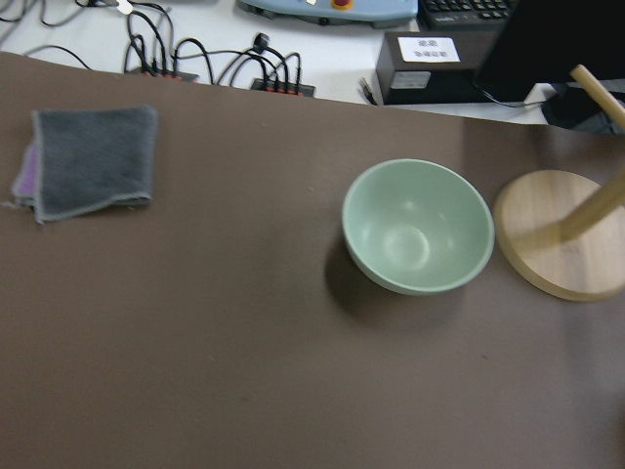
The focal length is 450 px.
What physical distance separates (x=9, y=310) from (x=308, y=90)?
18.42 inches

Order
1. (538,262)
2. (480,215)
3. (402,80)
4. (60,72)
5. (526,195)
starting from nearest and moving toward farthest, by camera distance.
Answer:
(480,215)
(538,262)
(526,195)
(60,72)
(402,80)

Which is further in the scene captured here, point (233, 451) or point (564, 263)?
point (564, 263)

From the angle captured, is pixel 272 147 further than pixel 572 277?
Yes

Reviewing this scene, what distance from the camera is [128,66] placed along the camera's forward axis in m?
0.665

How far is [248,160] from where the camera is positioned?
481 mm

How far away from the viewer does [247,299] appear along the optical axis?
0.410 meters

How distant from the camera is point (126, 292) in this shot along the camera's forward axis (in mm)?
403

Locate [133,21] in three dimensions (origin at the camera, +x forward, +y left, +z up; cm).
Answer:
(71.6, 28.7, 33.7)

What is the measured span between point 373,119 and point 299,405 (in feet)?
1.059

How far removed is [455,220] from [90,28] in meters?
0.632

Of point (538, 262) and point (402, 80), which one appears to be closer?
point (538, 262)

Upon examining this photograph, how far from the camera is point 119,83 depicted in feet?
1.696

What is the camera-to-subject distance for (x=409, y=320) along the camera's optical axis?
1.357ft

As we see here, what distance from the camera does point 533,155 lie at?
0.518 m

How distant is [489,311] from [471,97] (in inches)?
14.80

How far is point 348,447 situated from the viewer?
36.0 cm

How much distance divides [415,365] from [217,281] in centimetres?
19.3

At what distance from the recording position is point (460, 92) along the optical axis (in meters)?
0.662

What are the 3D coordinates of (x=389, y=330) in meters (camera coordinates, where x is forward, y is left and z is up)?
(0.407, -0.068, -0.088)

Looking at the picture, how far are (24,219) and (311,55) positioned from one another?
1.541ft

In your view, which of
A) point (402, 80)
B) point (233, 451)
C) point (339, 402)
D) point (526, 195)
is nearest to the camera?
point (233, 451)

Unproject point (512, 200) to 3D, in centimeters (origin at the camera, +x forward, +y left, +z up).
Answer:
(47.0, -20.7, 3.4)
